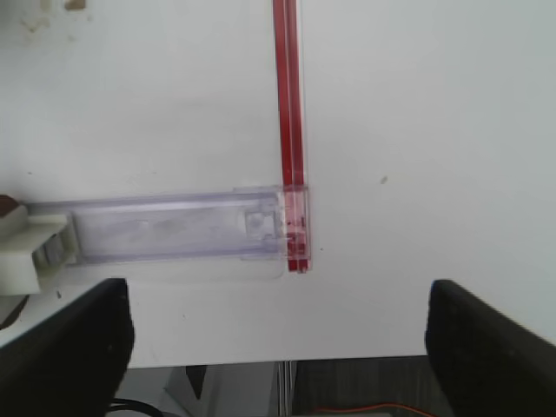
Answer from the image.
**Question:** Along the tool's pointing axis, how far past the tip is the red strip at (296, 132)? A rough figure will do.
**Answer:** 0.10 m forward.

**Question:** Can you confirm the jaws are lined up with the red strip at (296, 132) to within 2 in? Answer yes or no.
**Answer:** yes

